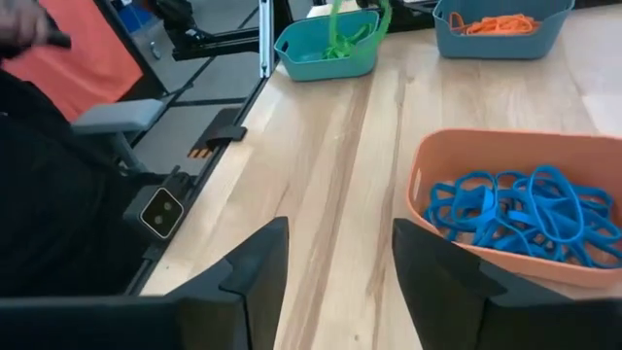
Using the gripper's own axes, the move from the fingertips to the small blue basket at pixel (530, 47) is 26.1 cm right, 7.0 cm up and 32.6 cm forward.
Depth-wise, along the approach, the orange basket at pixel (457, 152) lies in front of the fingers by 17.5 cm.
With respect to the gripper tips, the lateral displacement of the orange basket at pixel (457, 152) is 11.9 cm right.
